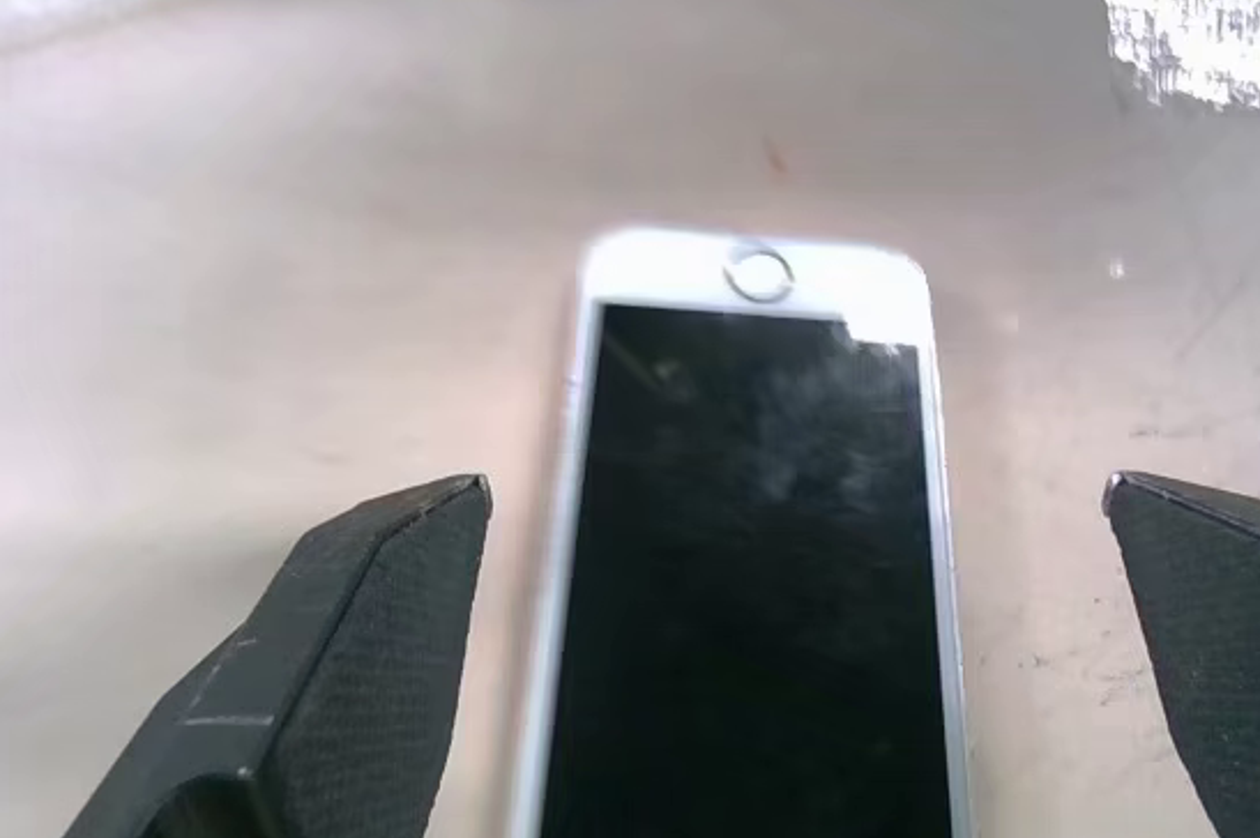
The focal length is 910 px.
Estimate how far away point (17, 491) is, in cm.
12.9
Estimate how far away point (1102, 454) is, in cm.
14.2
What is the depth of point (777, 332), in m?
0.14
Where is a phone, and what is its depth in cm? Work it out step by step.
Position in the image: (758, 608)
Edge pixels: (533, 623), (957, 623)
Apparent size = 957 - 533 = 424 px
True size ≈ 5.5 cm
Depth = focal length * true size / apparent size = 910 * 5.5 / 424 = 11.8 cm
